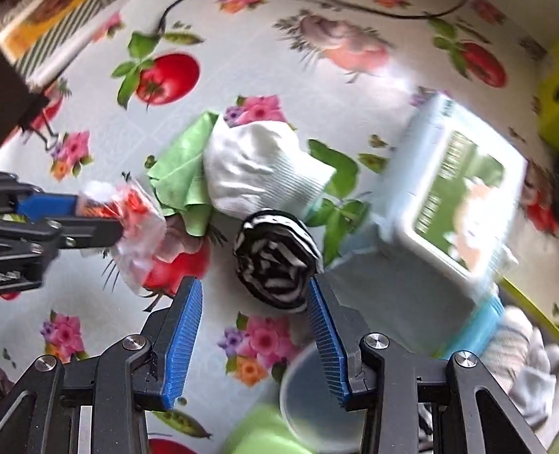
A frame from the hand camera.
Question: How far is the point at <417, 264> located from the point at <426, 190>?
[1] 4.1cm
[2] 2.4cm
Answer: [1]

Question: Tell me whether the point at <35, 258> is closer to the camera than the point at <119, 249>.
[1] Yes
[2] No
Answer: [1]

Question: closer to camera: the point at <309, 332> or the point at <417, 264>?
[1] the point at <309, 332>
[2] the point at <417, 264>
Answer: [2]

Question: farther from camera: the point at <426, 190> or the point at <358, 318>?
[1] the point at <426, 190>
[2] the point at <358, 318>
Answer: [1]

Question: What's the depth of the point at <194, 119> in this frame?
[1] 11.8cm
[2] 8.2cm
[3] 17.0cm
[4] 24.5cm
Answer: [4]

Question: So how far is the point at <309, 332> from the point at <194, 119>?
[1] 19.5cm
[2] 11.7cm
Answer: [1]

Question: Distance of the point at <358, 318> relative to the point at <119, 249>?
[1] 14.7cm
[2] 7.2cm
Answer: [1]

